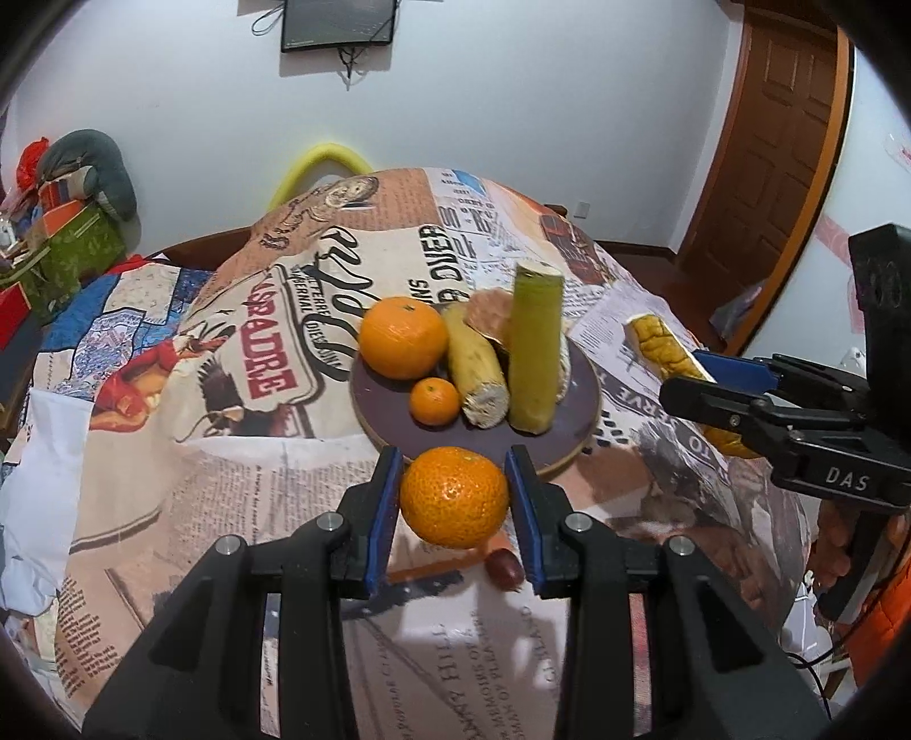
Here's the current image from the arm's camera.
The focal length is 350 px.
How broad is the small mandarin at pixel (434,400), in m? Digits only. 0.035
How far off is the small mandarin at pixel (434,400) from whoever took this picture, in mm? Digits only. 231
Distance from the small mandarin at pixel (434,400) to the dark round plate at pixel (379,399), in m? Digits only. 0.046
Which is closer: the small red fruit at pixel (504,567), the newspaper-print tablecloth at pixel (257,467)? small red fruit
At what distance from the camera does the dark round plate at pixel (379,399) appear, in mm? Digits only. 251
